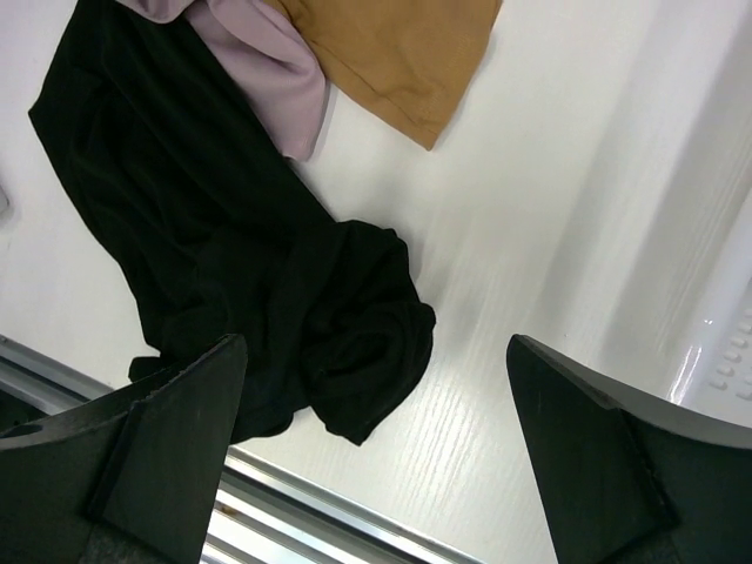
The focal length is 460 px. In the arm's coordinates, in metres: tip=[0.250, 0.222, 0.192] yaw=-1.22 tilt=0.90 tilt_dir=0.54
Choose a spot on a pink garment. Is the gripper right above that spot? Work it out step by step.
Pink garment: pixel (262, 52)
Going straight down, the gripper lands at: (429, 320)
Error right in the picture ≈ -0.118 m
Error up in the picture ≈ 0.187 m
Picture right, in the arm's axes = (cos(yaw), sin(yaw)) = (cos(-1.22), sin(-1.22)) = (0.344, -0.939)
Picture up, in the arm's axes = (-sin(yaw), cos(yaw)) = (0.939, 0.344)
Move = error right × picture right + error up × picture up = -0.118 × (0.344, -0.939) + 0.187 × (0.939, 0.344) = (0.135, 0.175) m
Goal = tip + move = (0.250, 0.222) + (0.135, 0.175) = (0.385, 0.397) m
Distance to move = √(0.135² + 0.175²) = 0.221 m
Lined up (within 0.02 m)? 0.221 ≥ 0.02, so no
